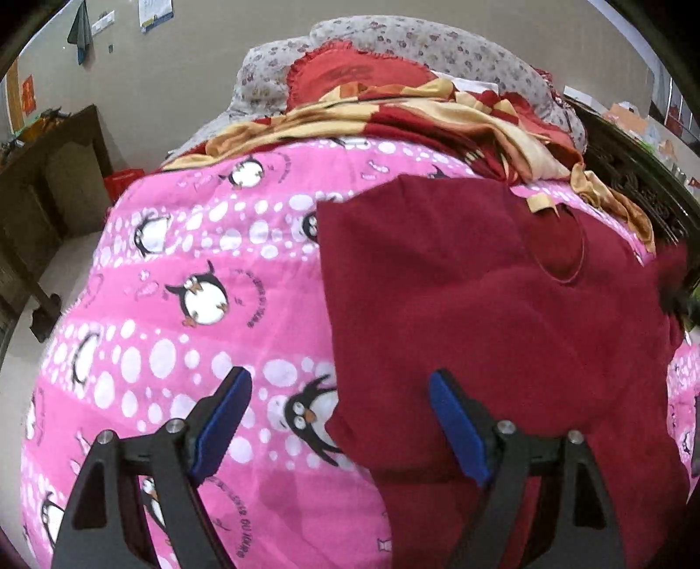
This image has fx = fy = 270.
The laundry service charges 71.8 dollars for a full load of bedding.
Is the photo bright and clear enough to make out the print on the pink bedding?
Yes, the lighting is good enough to see the penguins and white dots clearly.
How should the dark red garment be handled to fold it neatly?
Smooth it flat first, then lift it gently by an edge and fold it over without dragging the bedding along.
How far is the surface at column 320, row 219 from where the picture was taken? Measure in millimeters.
about 186 mm
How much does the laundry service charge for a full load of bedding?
71.8 dollars
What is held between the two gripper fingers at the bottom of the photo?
Nothing appears to be held, as the fingers are open and apart.
